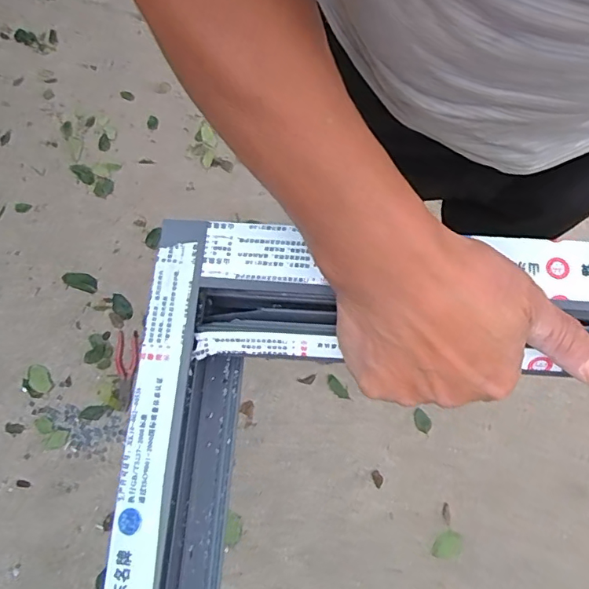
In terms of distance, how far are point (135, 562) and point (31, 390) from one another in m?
1.097

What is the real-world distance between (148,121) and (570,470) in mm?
1442

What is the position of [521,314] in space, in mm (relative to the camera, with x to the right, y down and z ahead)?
(115, 10, 250)

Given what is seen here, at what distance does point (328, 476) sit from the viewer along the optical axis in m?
1.122

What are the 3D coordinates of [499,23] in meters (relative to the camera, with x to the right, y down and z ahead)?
(0.096, -0.127, 0.231)

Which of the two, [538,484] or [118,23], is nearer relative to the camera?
[538,484]

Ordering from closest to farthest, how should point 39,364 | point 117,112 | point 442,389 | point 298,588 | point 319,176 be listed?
point 319,176 → point 442,389 → point 298,588 → point 39,364 → point 117,112

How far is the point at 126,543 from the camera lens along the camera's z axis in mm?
261

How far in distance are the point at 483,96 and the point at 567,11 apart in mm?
85

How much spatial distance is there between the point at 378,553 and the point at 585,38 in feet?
3.638

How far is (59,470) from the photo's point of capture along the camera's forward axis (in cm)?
114.7

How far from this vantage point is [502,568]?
1.088 metres

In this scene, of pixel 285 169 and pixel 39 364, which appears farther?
pixel 39 364

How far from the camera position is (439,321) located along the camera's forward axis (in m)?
0.244

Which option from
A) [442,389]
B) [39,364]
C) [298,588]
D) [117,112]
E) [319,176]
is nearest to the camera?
[319,176]

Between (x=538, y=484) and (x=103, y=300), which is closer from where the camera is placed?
(x=538, y=484)

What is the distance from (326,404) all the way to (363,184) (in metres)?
0.976

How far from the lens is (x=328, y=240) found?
0.237 meters

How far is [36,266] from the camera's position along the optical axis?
1.308 metres

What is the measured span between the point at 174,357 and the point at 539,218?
1.323 feet

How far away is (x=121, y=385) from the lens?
1211mm

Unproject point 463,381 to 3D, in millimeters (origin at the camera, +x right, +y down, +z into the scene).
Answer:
(89, 46, 259)

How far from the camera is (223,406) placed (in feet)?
1.120
